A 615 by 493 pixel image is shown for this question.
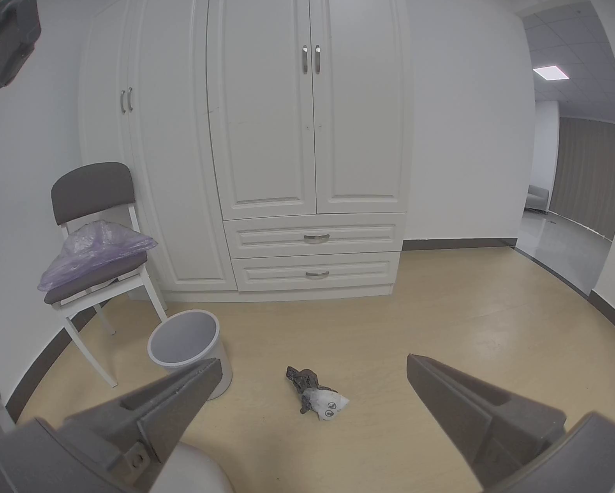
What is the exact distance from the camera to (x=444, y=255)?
141.0 centimetres

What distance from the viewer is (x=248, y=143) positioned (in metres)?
0.71

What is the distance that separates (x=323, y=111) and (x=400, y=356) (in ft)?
3.13

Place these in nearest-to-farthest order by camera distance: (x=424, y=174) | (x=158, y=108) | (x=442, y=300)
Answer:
(x=158, y=108)
(x=442, y=300)
(x=424, y=174)

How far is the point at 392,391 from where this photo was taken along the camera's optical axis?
1.740 ft

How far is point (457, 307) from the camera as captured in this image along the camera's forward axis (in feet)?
2.85

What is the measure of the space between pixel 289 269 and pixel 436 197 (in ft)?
4.04

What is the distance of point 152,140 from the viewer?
0.67 metres

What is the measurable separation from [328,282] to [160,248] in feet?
2.79

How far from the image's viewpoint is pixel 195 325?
0.61m

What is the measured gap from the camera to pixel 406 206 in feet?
2.68

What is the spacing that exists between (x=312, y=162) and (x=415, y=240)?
1.15 m

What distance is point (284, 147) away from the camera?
2.370 ft

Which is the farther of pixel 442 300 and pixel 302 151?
pixel 442 300

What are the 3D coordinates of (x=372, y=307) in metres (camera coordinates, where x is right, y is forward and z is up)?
(0.321, 0.934, -0.295)

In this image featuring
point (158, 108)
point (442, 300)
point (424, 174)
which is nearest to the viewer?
point (158, 108)

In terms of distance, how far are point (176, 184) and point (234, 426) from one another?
918mm

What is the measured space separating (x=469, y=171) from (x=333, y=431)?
1.83 metres

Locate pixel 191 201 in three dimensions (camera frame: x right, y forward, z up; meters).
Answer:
(-0.496, 0.787, 0.199)

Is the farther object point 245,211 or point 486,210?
point 486,210

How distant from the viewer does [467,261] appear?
1302mm

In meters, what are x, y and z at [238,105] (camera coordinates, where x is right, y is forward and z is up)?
(-0.257, 0.650, 0.527)

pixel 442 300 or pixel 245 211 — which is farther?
pixel 442 300
